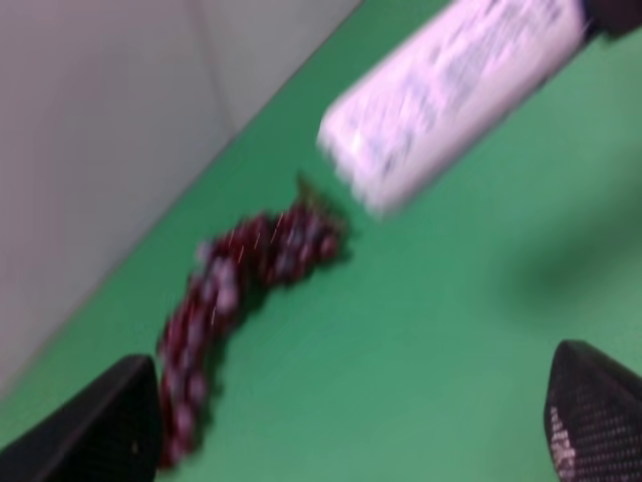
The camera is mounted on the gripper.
Tell me how far into the scene the point at [357, 233] sits, measured from the camera. Measure in millimeters. Tell me briefly.
=> That's 477 mm.
Give me the range from the camera to the point at [223, 33]. Measure in millimeters. Tell me briefly.
=> I'd say 621 mm.
Tell me the distance from the viewpoint to the point at [263, 34]. Measure in millimeters. Tell me briefly.
=> The camera is 667 mm from the point at [263, 34].
What is the true 3D distance from the point at [260, 48] to the point at [357, 233] in millimeters? Tell me briefly.
=> Estimated: 297 mm.
